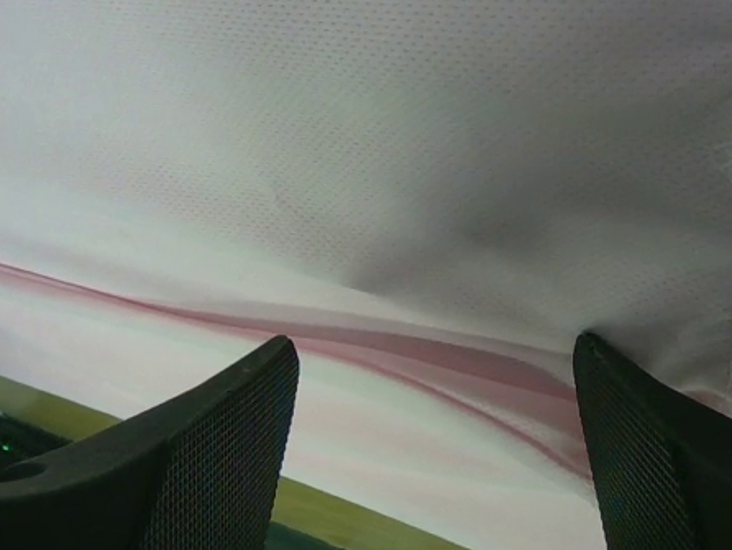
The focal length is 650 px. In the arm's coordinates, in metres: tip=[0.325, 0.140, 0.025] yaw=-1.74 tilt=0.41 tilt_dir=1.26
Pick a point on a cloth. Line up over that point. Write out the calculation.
Cloth: pixel (424, 120)
Spot straight below the gripper: (451, 313)
Gap right in the image ≈ -0.004 m
Gap up in the image ≈ 0.054 m
Image right, in the arm's axes = (cos(yaw), sin(yaw)) = (cos(-1.74), sin(-1.74)) = (-0.168, -0.986)
Image up, in the arm's axes = (-sin(yaw), cos(yaw)) = (0.986, -0.168)
Move = gap right * image right + gap up * image up = -0.004 * (-0.168, -0.986) + 0.054 * (0.986, -0.168) = (0.054, -0.005) m
Goal = tip + move = (0.325, 0.140) + (0.054, -0.005) = (0.379, 0.135) m
Length of the move = sqrt(0.054^2 + (-0.005)^2) = 0.054 m
Lined up before moving (within 0.02 m)? 0.054 >= 0.02, so no
